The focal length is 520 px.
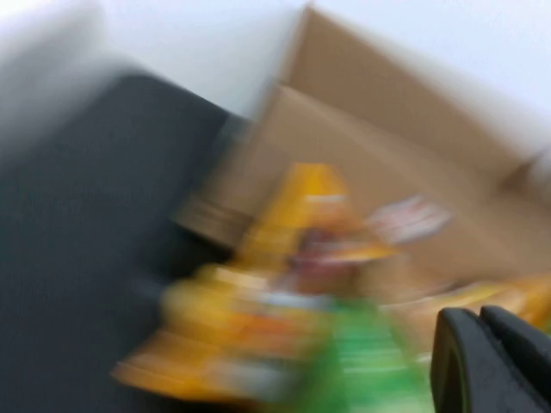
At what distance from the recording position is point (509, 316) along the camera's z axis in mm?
106

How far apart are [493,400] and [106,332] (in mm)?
294

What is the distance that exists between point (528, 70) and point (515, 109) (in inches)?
1.66

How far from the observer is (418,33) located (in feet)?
1.73

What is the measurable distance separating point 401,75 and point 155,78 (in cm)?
26.9

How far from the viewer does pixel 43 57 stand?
536 mm

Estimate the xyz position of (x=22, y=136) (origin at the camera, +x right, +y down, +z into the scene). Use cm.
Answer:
(-19.4, -6.0, 40.8)

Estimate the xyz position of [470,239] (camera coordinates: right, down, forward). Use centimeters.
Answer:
(14.6, 1.9, 38.5)

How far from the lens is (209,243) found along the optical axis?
16.88 inches

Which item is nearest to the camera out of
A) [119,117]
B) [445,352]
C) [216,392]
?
[445,352]

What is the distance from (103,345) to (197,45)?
0.36 m

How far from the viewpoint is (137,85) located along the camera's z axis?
555 mm

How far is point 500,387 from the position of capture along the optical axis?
0.08 metres

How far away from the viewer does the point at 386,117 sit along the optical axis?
57.3 cm

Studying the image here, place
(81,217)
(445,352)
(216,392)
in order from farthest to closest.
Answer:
1. (81,217)
2. (216,392)
3. (445,352)

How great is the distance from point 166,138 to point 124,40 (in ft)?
0.47

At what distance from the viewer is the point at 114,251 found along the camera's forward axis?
1.243 feet

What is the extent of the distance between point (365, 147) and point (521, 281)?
0.16 meters

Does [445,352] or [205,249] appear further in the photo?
[205,249]

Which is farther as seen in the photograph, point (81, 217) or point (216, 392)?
point (81, 217)

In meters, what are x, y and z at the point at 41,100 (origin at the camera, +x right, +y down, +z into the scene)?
(-0.198, -0.098, 0.451)

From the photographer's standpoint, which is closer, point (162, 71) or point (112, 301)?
point (112, 301)

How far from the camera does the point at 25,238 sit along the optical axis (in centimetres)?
34.3
